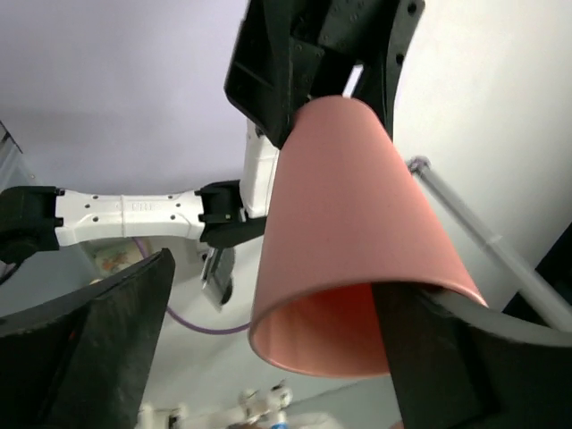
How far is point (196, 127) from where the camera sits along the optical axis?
76.0cm

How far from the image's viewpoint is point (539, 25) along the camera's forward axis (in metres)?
0.919

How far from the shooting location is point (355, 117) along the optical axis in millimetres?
165

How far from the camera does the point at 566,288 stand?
1929 mm

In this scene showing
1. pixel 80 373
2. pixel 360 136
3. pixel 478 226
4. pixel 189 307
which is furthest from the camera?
pixel 189 307

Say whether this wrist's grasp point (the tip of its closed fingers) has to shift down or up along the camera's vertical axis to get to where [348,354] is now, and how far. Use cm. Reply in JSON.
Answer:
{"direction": "down", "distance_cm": 4.4}

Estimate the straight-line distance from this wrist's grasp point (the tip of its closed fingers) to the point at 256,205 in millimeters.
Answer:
365

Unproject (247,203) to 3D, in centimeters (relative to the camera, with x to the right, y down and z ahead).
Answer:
(-5.6, -2.0, 51.9)

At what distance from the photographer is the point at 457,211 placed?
824mm

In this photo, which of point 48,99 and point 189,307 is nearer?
point 48,99

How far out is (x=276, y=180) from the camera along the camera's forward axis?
0.154 meters

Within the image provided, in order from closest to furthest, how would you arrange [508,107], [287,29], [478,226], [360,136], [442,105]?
[360,136], [287,29], [478,226], [442,105], [508,107]

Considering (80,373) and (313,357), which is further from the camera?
(313,357)

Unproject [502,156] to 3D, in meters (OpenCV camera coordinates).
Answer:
(0.775, -0.213, 1.232)

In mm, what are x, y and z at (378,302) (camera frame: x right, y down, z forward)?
(37, 33, 136)

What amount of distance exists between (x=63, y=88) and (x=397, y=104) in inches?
30.86

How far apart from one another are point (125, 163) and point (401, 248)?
0.783 meters

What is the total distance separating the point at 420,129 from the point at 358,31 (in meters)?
0.879

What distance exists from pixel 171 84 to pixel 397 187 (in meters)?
0.668

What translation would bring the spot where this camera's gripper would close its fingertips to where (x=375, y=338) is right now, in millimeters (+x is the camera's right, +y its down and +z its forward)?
(48, 38, 12)

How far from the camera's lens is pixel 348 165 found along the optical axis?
0.131m

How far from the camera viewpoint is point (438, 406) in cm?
8.3

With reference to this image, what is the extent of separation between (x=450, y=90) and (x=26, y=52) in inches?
38.91

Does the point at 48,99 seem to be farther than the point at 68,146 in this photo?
No

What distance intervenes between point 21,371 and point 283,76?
0.565 ft

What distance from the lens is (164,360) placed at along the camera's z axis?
1.504m

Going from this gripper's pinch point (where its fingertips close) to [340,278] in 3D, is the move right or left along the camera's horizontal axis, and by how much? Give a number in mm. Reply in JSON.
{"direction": "right", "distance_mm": 22}
